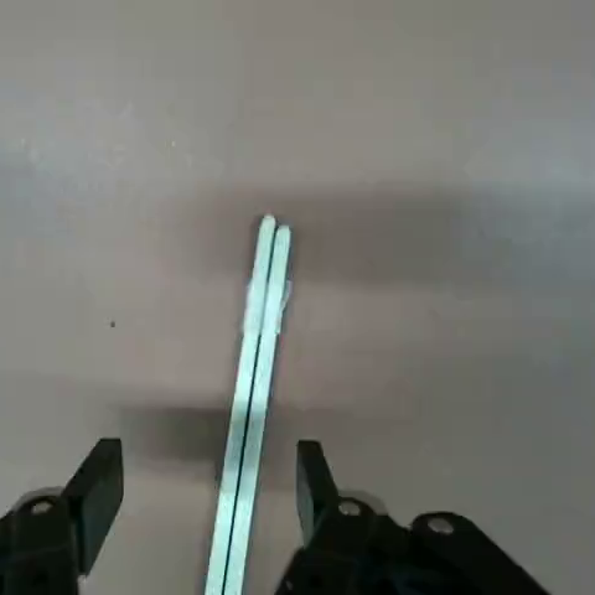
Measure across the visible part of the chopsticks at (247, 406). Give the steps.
True size ≈ 1.4 cm
Endpoints: (231, 404), (267, 409)
Size in the image = √((267 − 231)² + (409 − 404)²) = 36 px
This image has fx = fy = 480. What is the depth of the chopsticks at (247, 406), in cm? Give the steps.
Depth = focal length × true size ÷ size in the image = 480 × 1.4 ÷ 36 = 18.7 cm
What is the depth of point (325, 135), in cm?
16.0
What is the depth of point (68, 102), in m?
0.16
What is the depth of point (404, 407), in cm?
17.6
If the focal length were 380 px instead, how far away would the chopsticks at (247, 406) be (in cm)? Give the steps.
Depth = focal length × true size ÷ size in the image = 380 × 1.4 ÷ 36 = 14.8 cm
